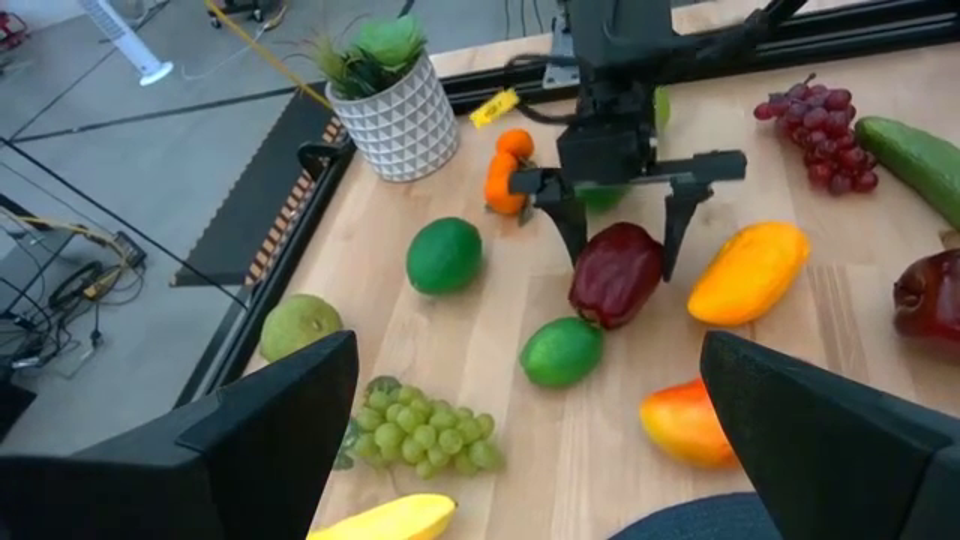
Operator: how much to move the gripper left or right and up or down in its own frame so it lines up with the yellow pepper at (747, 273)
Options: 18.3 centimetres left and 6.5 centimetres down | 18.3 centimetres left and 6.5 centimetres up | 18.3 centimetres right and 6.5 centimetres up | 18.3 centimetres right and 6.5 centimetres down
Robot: 18.3 centimetres right and 6.5 centimetres down
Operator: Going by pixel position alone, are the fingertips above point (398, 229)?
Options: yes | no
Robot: no
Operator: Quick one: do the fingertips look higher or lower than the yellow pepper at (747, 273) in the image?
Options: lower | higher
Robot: lower
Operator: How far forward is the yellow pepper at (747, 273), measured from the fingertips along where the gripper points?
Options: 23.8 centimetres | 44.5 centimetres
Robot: 23.8 centimetres
